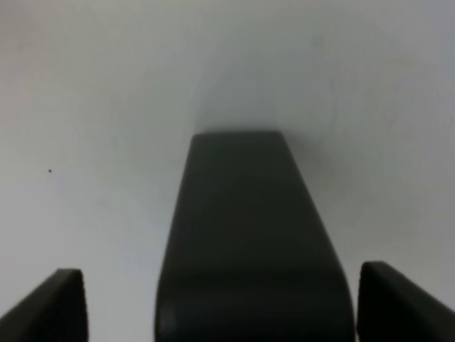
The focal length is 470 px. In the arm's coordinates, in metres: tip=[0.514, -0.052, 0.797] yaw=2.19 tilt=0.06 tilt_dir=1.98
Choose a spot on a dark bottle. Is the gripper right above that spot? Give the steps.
Dark bottle: at (249, 238)
Going straight down, the gripper lands at: (208, 189)
Error right in the image ≈ 0.003 m
Error up in the image ≈ 0.028 m (measured parallel to the ground, though from here the point appears below the landing spot)
Image right, in the arm's axes = (cos(yaw), sin(yaw)) = (cos(2.19), sin(2.19)) = (-0.580, 0.814)
Image up, in the arm's axes = (-sin(yaw), cos(yaw)) = (-0.814, -0.580)
Move = error right × image right + error up × image up = 0.003 × (-0.580, 0.814) + 0.028 × (-0.814, -0.580) = (-0.025, -0.014) m
Target = tip + move = (0.514, -0.052) + (-0.025, -0.014) = (0.489, -0.066) m
Length of the move = √((-0.025)² + (-0.014)²) = 0.029 m
Lined up (within 0.02 m)? 0.029 ≥ 0.02, so no
